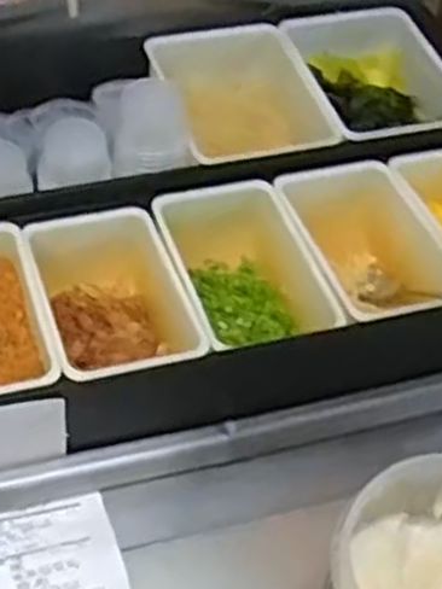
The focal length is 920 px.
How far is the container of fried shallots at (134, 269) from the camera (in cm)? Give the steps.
Endpoints: (93, 213), (139, 371)
Real span ≈ 10.7 cm
Span in pixels = √((139 - 93)² + (371 - 213)²) = 165 px
Depth = focal length · real span / span in pixels = 920 · 10.7 / 165 = 59.7 cm
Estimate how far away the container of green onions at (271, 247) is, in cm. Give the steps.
Endpoints: (151, 203), (346, 322)
Real span ≈ 15.5 cm
Span in pixels = √((346 - 151)² + (322 - 203)²) = 228 px
Depth = focal length · real span / span in pixels = 920 · 15.5 / 228 = 62.5 cm
